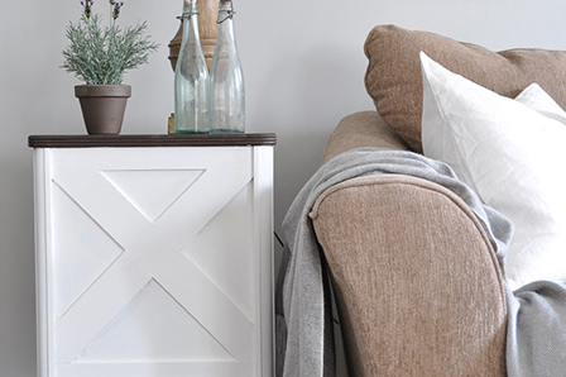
> How far from the camera would you say the terracotta flower pot at (102, 106) is? Round it.
1.9m
> Tell me how far into the scene the green foliage at (105, 51) sits, measured from the camera. Round it.
2.0m
> camera to the point at (254, 153) distance pls
Round it.
1.7m
> camera to the point at (159, 32) longer than camera to the point at (356, 219)?
Yes
> Judging from the image, how far is the green foliage at (105, 51) from the point at (214, 194)? Round it.
0.4m
> Give me the direct distance from the point at (159, 32) to the terracotta flower pot at (102, 106). Round it.
0.3m
